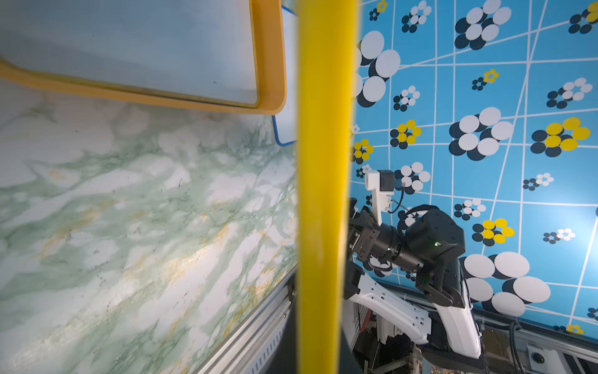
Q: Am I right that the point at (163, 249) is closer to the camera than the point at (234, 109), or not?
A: yep
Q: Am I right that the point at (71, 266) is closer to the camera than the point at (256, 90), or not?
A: yep
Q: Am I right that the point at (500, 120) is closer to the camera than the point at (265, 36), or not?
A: nope
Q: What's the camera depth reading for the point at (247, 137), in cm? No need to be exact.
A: The point at (247, 137) sits about 43 centimetres away.
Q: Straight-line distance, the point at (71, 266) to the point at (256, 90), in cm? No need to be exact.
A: I get 34 centimetres.
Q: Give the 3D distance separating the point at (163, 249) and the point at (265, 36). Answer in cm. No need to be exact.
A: Roughly 38 centimetres.
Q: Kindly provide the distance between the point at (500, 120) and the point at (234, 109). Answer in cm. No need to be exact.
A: 69 centimetres
